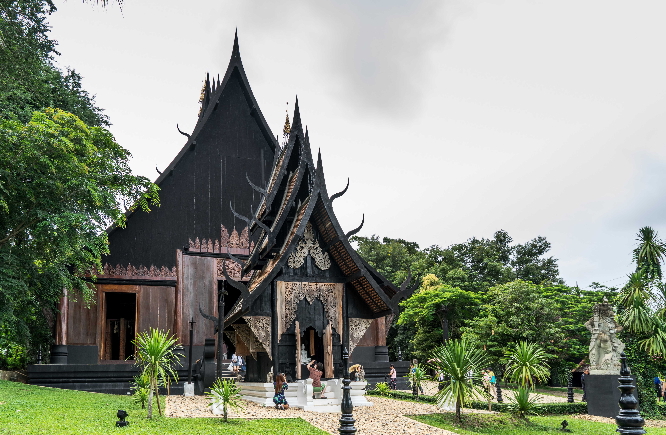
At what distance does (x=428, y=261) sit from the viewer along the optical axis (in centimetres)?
3981

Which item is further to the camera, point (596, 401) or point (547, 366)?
point (547, 366)

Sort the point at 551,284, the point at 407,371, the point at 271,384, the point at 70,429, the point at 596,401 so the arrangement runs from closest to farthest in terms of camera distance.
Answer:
the point at 70,429 < the point at 271,384 < the point at 596,401 < the point at 407,371 < the point at 551,284

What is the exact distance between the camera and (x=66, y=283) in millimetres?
14828

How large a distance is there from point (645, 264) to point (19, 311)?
21.3 metres

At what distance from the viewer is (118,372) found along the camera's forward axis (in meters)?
16.5

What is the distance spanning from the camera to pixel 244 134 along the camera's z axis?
2130 centimetres

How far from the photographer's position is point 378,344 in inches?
768

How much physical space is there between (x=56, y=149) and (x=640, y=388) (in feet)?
56.0

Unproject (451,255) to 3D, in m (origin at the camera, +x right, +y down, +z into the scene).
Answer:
(9.09, 2.90, 38.50)

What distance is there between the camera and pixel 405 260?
4312 cm

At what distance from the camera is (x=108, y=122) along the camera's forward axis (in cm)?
2180

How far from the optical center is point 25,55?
15141 millimetres

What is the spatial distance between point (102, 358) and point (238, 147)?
376 inches

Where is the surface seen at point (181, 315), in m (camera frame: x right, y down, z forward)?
(-5.31, 3.44, 17.61)

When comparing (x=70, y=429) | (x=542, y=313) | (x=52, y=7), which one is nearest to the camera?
(x=70, y=429)

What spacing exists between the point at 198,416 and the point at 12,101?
12.5 meters

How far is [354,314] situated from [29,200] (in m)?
9.15

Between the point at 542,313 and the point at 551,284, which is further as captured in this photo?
the point at 551,284

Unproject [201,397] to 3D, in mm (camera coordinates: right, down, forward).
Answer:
(-3657, 4986, 13945)

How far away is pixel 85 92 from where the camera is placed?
21.0 meters

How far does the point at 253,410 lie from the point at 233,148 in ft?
42.1

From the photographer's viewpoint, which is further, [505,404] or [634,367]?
[634,367]
